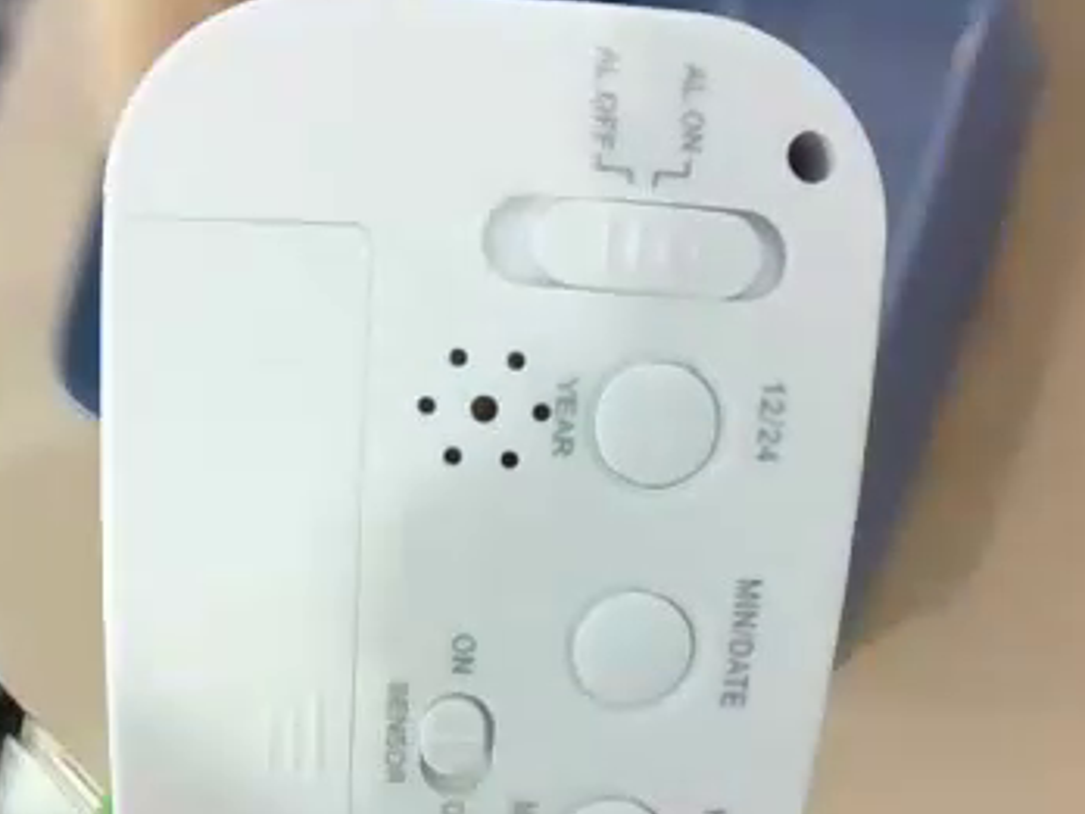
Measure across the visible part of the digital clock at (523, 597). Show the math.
Real size: about 6.7 cm
Endpoints: (104, 597), (843, 597)
Apparent size = 843 - 104 = 739 px
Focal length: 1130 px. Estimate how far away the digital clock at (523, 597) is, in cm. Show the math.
Depth = focal length * real size / apparent size = 1130 * 6.7 / 739 = 10.2 cm
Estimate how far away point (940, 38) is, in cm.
34.4
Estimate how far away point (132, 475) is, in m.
0.096
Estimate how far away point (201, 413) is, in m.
0.094
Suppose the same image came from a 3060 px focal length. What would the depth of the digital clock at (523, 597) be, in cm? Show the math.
Depth = focal length * real size / apparent size = 3060 * 6.7 / 739 = 27.7 cm
